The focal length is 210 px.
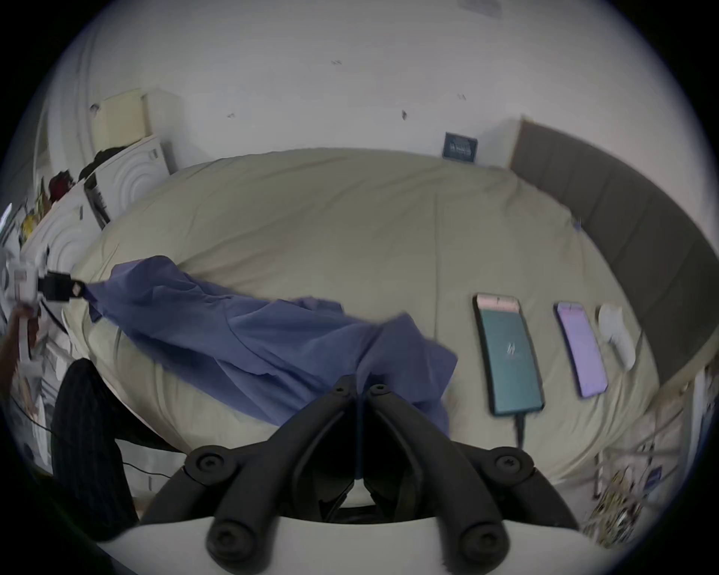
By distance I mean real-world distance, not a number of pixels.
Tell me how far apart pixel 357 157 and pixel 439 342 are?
71.9cm

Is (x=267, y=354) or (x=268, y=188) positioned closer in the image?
(x=267, y=354)

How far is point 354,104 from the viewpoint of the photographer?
0.779 meters

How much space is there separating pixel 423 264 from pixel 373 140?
933 millimetres

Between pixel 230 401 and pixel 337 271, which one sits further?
pixel 337 271

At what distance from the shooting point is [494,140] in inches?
30.57

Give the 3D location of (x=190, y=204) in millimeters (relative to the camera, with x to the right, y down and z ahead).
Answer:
(-508, -249, 472)

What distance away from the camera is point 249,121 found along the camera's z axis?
33.36 inches

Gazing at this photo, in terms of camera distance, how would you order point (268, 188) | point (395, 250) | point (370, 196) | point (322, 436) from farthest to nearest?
point (268, 188) → point (370, 196) → point (395, 250) → point (322, 436)

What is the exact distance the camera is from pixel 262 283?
278 millimetres

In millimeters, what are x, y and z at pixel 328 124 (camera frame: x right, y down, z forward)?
(-159, -829, 865)

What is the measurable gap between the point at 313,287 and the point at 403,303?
0.383 ft

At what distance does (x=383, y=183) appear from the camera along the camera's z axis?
1.640 feet

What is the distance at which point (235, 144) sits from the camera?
0.949 metres

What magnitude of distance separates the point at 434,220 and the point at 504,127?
37.96 inches

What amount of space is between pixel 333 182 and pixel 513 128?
1034mm

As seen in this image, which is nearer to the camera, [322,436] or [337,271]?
[322,436]

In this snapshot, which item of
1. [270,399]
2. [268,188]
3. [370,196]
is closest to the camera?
[270,399]

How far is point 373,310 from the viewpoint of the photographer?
0.251 meters

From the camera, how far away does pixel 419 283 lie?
11.04 inches

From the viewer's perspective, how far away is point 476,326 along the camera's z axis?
0.235 metres

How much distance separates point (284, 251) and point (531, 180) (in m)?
0.953

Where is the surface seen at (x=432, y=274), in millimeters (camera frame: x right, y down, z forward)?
(103, -18, 290)
